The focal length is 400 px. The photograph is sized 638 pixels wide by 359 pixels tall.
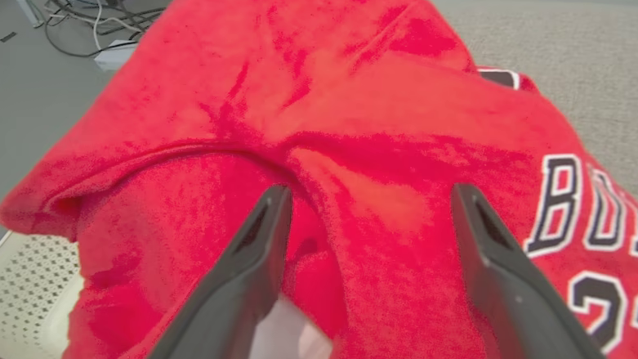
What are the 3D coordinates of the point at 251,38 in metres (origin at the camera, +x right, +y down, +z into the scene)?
(-0.023, -0.050, 0.145)

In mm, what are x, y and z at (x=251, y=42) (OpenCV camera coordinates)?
(-23, -48, 144)

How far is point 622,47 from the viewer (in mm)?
218

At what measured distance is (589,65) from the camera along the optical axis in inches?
8.48

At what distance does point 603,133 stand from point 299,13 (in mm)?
155

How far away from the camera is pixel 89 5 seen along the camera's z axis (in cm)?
136.9

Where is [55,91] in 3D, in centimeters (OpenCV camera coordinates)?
(-72.0, -24.5, 120.1)

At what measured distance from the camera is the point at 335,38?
0.463ft

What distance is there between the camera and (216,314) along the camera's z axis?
7.2 cm

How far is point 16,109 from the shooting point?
120.4 cm

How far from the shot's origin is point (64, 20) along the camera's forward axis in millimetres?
1490

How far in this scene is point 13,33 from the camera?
1.556 m

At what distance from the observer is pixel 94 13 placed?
4.517ft
